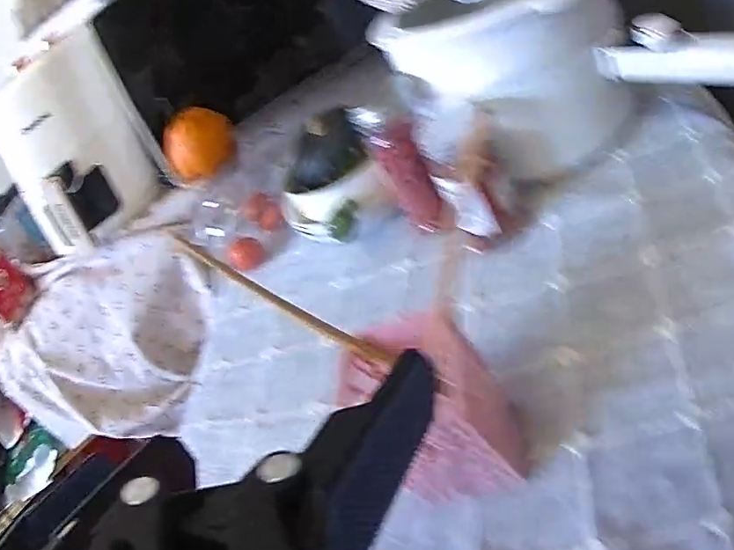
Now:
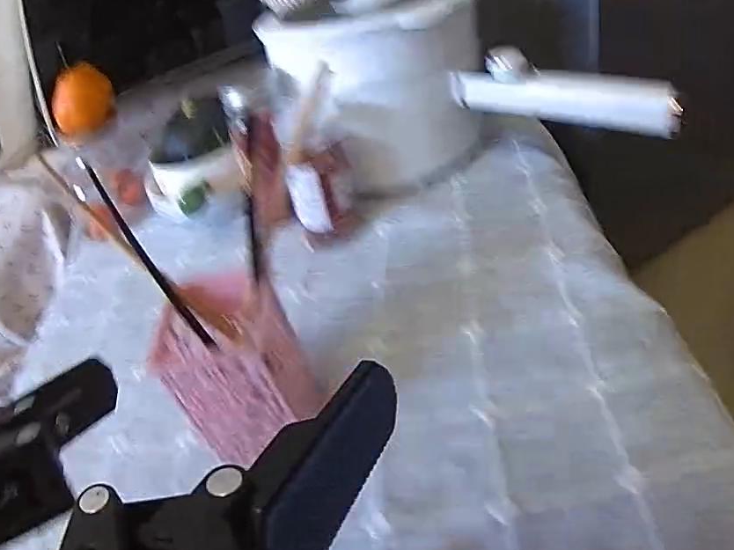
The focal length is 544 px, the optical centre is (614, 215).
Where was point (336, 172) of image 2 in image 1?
[492, 174]
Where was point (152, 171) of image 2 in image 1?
[291, 199]
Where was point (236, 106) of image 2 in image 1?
[370, 123]
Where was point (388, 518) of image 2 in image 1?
[602, 541]
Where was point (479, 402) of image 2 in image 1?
[684, 408]
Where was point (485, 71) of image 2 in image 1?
[634, 43]
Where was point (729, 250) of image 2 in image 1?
out of view
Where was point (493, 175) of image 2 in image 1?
[657, 146]
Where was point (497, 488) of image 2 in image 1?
[712, 500]
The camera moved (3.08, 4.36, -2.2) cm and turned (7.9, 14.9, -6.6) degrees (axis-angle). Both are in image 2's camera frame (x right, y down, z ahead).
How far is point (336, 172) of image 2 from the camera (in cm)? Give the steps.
In image 1: (492, 174)
Lens distortion: too large to triangulate
Estimated depth ≈ 41.3 cm
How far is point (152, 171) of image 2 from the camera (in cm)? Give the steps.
In image 1: (291, 199)
Lens distortion: too large to triangulate
Estimated depth ≈ 41.7 cm
